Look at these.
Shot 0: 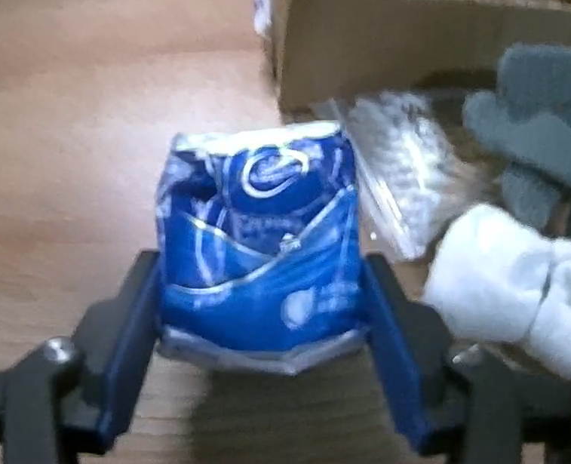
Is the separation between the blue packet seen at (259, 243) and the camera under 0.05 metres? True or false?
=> False.
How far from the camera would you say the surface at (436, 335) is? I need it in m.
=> 0.088
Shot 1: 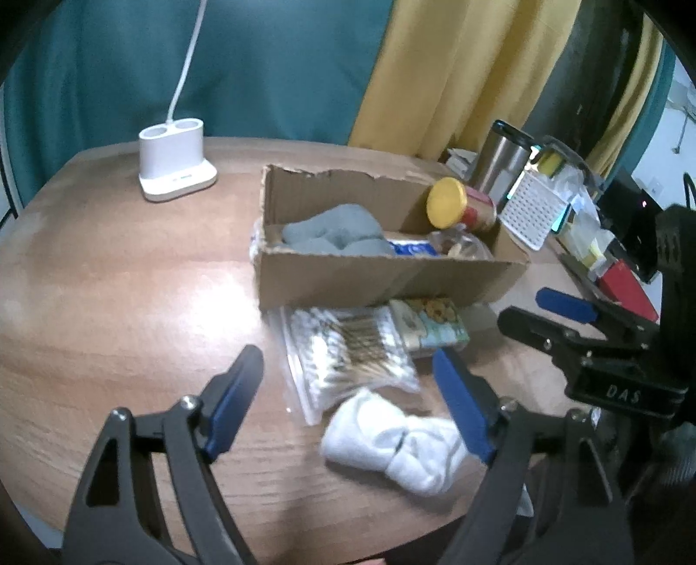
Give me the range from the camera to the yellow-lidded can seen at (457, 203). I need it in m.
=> 0.243
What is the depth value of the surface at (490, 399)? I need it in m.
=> 0.074
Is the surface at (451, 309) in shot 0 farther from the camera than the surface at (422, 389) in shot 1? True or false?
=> False.
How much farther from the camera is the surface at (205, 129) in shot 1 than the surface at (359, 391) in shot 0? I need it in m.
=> 0.241
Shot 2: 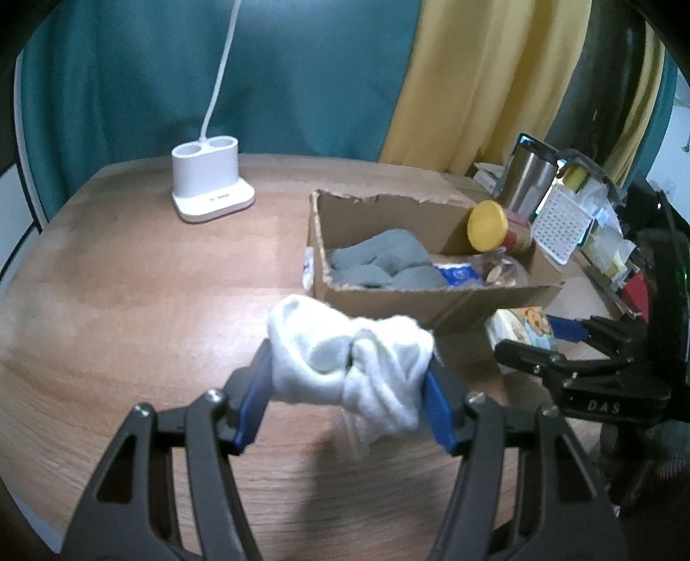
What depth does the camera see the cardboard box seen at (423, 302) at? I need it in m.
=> 0.172
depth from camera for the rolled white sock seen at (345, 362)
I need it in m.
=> 0.101
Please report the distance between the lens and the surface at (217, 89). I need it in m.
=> 0.232
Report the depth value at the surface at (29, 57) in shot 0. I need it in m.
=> 0.225
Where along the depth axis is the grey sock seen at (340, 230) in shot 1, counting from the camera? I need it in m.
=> 0.238
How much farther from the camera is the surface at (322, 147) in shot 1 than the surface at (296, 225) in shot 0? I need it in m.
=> 0.346
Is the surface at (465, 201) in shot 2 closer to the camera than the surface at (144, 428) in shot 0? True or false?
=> False.
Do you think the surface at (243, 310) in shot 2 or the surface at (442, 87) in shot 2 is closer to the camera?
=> surface at (243, 310) in shot 2
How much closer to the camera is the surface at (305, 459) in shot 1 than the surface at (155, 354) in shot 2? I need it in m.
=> 0.024
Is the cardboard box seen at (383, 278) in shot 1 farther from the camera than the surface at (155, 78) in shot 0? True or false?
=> False.
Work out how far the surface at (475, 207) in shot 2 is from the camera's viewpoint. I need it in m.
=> 0.267
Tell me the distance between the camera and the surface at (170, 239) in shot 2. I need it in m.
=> 0.244
